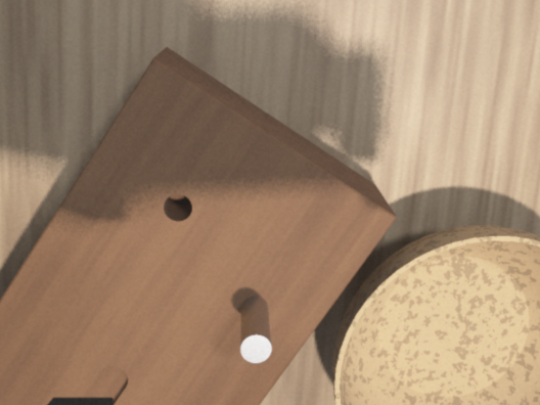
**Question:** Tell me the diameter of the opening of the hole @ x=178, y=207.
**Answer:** 8 mm.

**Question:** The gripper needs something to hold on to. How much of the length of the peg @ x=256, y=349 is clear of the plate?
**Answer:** 25 mm.

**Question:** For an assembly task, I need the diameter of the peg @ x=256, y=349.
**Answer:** 8 mm.

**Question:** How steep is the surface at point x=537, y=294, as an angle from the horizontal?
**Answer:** 37°.

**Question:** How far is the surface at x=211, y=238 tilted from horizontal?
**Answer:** 0°.

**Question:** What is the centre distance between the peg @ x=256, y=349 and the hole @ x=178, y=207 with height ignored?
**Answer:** 38 mm.

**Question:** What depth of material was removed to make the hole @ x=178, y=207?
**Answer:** 16 mm.

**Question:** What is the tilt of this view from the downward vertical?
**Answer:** 17°.

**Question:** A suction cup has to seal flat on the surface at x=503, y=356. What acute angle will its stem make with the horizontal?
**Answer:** 90°.

